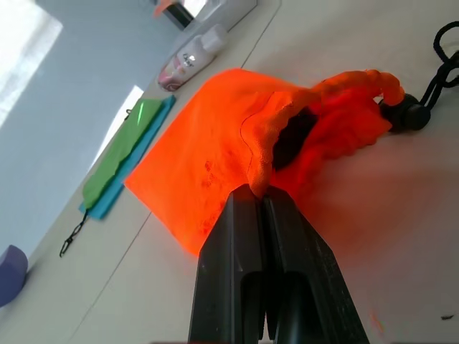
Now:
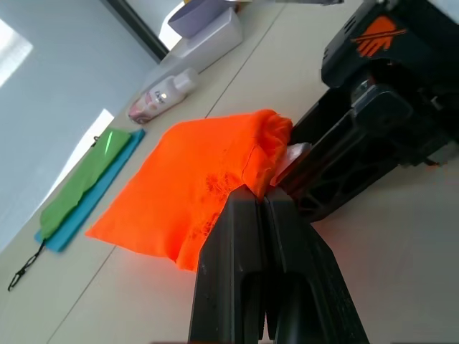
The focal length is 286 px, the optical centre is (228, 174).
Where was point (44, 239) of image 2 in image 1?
[87, 209]
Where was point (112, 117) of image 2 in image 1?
[143, 91]
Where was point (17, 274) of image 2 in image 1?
[66, 241]
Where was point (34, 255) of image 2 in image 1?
[79, 224]
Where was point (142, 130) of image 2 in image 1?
[173, 97]
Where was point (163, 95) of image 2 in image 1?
[192, 58]
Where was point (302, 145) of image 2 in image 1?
moved
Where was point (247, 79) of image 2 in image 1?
[281, 27]
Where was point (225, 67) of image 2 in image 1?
[255, 20]
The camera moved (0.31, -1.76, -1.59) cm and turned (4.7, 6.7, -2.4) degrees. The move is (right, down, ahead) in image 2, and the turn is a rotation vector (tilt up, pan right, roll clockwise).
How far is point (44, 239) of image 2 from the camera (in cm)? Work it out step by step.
In image 1: (87, 209)
Lens distortion: small
Corrected for the turn = (87, 209) rotated by (-4.7, -6.7, 2.4) degrees = (38, 229)
Shift in y = 229 − 239 = -10 px
Pixels from centre = 229 − 174 = 55 px
Depth = (focal length × move down − pixels from centre × move ahead) / shift = (286 × (-1.76) − 55 × (-1.59)) / (-10) = (-503.36 − (-87.45)) / (-10) = -415.91 / (-10) = 41.6 cm
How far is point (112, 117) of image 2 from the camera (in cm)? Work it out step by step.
In image 1: (143, 91)
Lens distortion: small
Corrected for the turn = (143, 91) rotated by (-4.7, -6.7, 2.4) degrees = (111, 109)
Shift in y = 109 − 117 = -8 px, too small to triangulate
Depth by eye ≈ 83.8 cm
